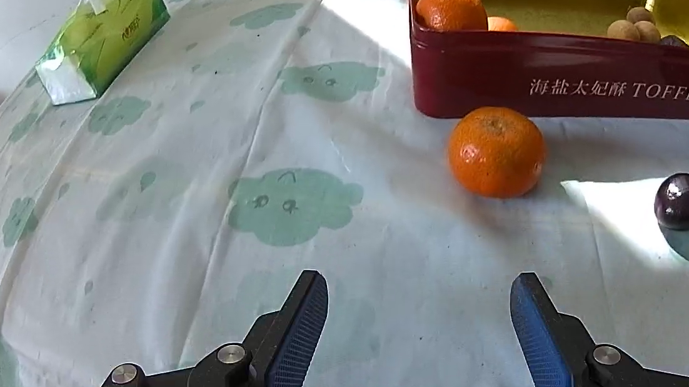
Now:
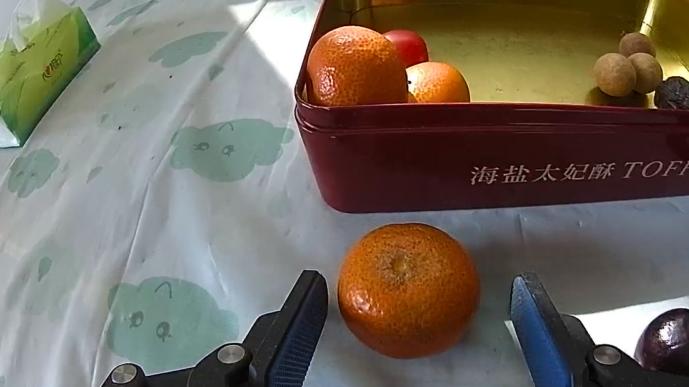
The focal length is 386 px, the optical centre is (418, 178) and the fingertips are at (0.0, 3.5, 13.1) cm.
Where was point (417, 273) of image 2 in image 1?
[509, 128]
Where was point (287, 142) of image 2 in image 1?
[381, 76]
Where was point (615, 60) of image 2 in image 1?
[623, 25]
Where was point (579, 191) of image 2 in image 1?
[602, 106]
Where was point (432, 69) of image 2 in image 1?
[497, 20]
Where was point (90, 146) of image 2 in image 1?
[184, 89]
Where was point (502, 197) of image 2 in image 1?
[549, 108]
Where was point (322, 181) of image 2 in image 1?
[422, 93]
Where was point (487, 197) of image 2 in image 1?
[539, 107]
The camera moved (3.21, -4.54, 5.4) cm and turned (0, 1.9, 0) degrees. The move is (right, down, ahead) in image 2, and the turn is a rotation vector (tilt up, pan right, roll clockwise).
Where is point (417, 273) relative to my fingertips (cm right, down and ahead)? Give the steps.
In image 1: (509, 128)
Lens distortion: small
Corrected for the turn = (509, 128) rotated by (0, -1.9, 0) degrees = (496, 128)
Shift in y = 128 - 273 = -145 px
Pixels from centre = 128 - 178 = -50 px
Depth = (focal length · move down - pixels from centre · move ahead) / shift = (386 · (-4.54) - (-50) · 5.4) / (-145) = (-1752.44 - (-270)) / (-145) = -1482.44 / (-145) = 10.2 cm
Right of the camera = (x - centre x) · depth / focal length = (417 - 418) · 10.2 / 386 = 0.0 cm
Down from the camera = (y - centre y) · depth / focal length = (273 - 178) · 10.2 / 386 = 2.5 cm
Offset = (right, down, depth) - fingertips = (0.0, 2.5, 10.2) - (0.0, 3.5, 13.1) = (0.0, -1.0, -2.9) cm
Between the fingers? maybe
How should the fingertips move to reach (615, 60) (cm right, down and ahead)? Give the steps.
In image 1: (623, 25)
Lens distortion: too large to triangulate
Depth ≈ 18.0 cm
Right of the camera ≈ 10.5 cm
Down from the camera ≈ -6.3 cm
Offset = (right, down, depth) - fingertips = (10.5, -6.3, 18.0) - (0.0, 3.5, 13.1) = (10.5, -9.8, 4.9) cm
Between the fingers? no
